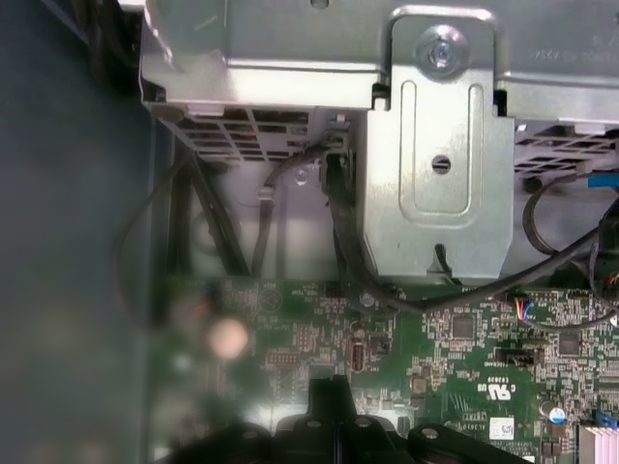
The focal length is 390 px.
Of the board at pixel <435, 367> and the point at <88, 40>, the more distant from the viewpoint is the board at pixel <435, 367>.
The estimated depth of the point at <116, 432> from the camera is 6.6 inches.
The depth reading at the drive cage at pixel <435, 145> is 4.8 inches.
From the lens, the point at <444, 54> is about 4.8 inches away.
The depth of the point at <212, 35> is 4.7 inches.
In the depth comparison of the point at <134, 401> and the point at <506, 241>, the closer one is the point at <506, 241>.
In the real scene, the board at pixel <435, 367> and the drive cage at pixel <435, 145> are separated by 5.1 inches, point to point.
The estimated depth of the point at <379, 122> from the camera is 4.8 inches.
